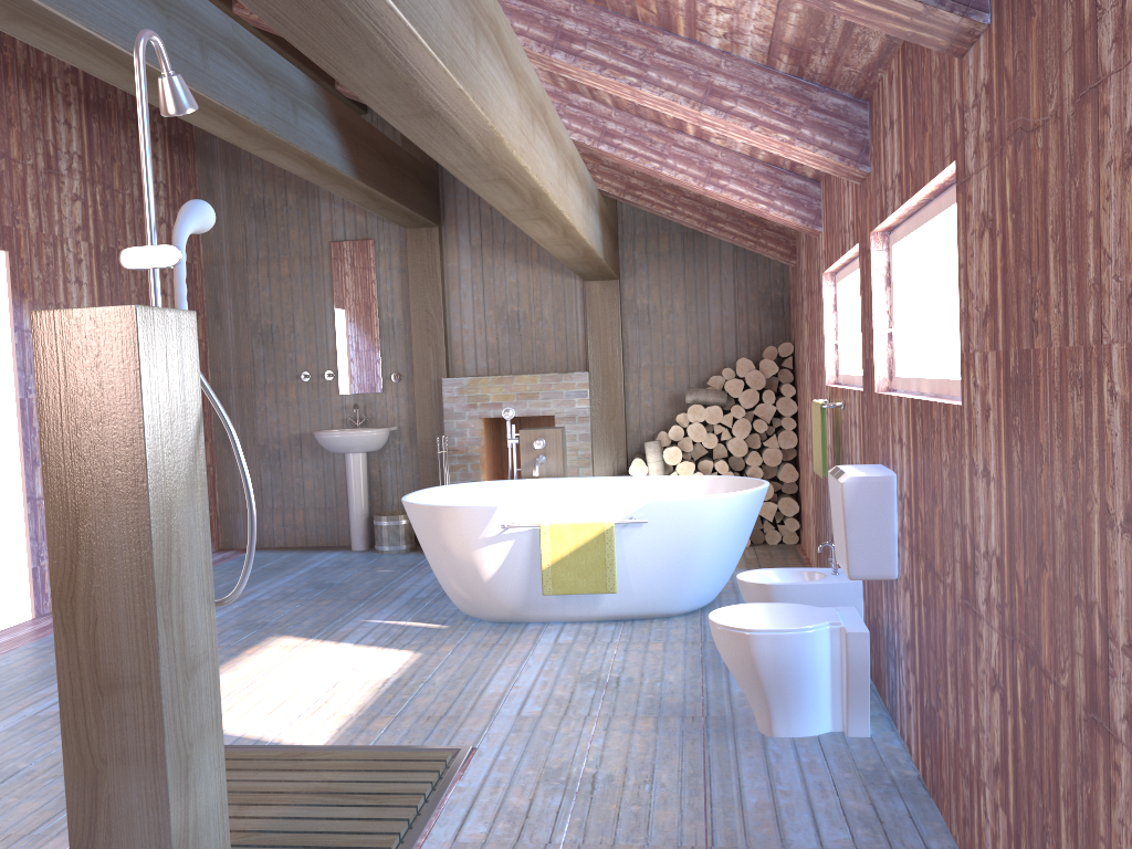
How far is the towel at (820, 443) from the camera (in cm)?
475.0
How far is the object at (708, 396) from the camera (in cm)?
703.2
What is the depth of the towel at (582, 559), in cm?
481.8
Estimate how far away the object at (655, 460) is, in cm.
703.6
